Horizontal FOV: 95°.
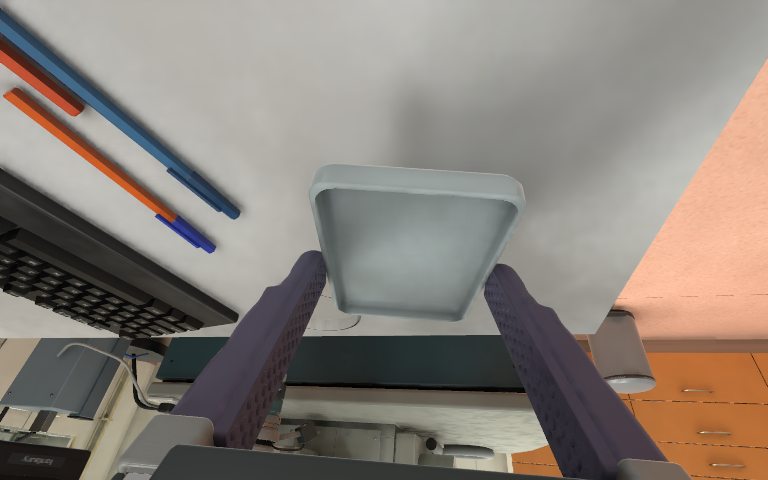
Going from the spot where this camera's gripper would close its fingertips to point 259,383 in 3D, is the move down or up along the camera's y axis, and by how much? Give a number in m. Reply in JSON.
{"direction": "down", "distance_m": 0.020}

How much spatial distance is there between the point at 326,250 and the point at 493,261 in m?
0.070

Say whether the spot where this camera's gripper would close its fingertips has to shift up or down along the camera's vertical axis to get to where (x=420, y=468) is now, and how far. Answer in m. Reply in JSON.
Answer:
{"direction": "down", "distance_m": 0.020}

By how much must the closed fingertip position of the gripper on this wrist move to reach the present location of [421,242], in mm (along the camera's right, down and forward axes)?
(6, -15, -13)

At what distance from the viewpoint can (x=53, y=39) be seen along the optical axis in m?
0.152

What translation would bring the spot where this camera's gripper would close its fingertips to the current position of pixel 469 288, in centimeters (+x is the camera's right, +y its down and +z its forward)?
(3.4, 0.9, 1.4)

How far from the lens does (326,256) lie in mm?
155

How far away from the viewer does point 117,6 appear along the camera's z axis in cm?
13.9

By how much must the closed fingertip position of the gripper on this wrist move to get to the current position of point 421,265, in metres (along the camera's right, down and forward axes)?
(0.008, -0.004, 0.003)

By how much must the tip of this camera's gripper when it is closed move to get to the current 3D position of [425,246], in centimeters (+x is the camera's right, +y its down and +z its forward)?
(0.8, -1.3, -1.0)

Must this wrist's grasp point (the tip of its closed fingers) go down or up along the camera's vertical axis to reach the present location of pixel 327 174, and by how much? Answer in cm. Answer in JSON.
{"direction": "up", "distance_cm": 3.8}

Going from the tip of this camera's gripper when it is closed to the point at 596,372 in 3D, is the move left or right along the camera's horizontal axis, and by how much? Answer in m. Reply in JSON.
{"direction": "right", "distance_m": 0.047}

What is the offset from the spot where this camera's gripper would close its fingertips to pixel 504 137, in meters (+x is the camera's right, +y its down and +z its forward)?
(0.049, -0.066, 0.007)

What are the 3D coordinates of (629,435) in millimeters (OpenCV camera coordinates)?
(53, 42, 76)

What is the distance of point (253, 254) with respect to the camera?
286mm

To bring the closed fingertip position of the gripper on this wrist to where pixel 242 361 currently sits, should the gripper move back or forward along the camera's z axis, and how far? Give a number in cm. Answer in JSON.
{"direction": "back", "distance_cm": 7.7}

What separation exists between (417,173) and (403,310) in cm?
10.7

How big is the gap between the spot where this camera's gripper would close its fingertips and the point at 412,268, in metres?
0.007

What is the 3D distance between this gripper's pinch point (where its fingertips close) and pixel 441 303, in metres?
0.047
